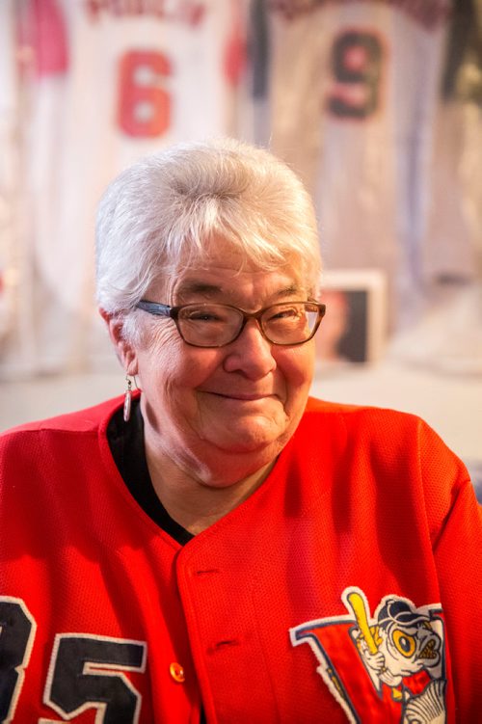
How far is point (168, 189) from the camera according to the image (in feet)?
4.43

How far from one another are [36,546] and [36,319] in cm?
108

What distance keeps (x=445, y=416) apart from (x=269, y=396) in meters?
1.26

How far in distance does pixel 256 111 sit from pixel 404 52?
0.48m

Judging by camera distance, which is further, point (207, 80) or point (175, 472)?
point (207, 80)

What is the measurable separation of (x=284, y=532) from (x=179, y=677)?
0.30m

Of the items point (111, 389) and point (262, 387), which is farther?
point (111, 389)

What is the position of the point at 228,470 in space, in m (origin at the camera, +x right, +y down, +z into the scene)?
(-0.02, 0.19, 1.37)

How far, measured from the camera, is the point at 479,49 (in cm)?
237

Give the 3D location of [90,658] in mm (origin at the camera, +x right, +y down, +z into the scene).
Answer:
(-250, 491, 1305)

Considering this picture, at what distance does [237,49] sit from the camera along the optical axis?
233cm

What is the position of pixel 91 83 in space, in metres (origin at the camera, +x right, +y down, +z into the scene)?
(-0.44, -0.82, 2.32)

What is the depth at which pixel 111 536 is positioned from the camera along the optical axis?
1392 mm

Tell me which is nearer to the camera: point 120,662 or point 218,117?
point 120,662

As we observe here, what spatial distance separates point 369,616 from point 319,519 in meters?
0.18

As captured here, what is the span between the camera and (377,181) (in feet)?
7.84

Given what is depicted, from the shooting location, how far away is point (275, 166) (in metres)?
1.40

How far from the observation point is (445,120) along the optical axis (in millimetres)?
2383

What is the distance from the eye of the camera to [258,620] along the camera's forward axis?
1.32 m

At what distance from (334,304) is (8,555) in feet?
4.41

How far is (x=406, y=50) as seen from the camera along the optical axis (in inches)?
93.4
